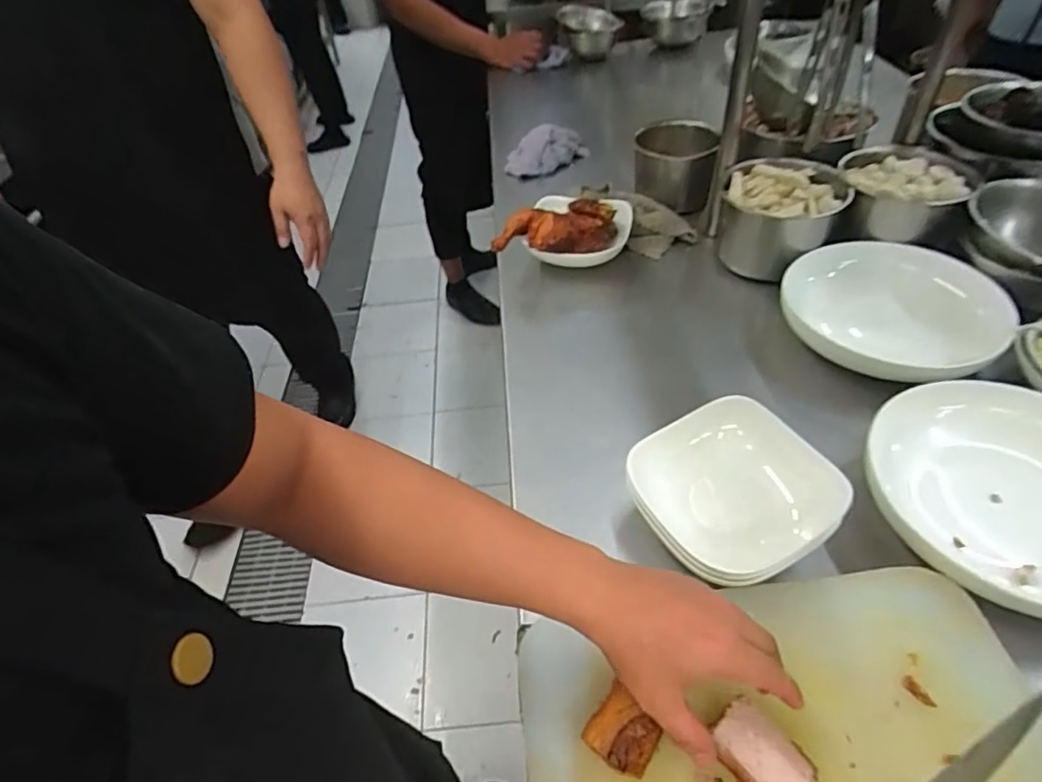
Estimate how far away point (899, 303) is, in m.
0.66
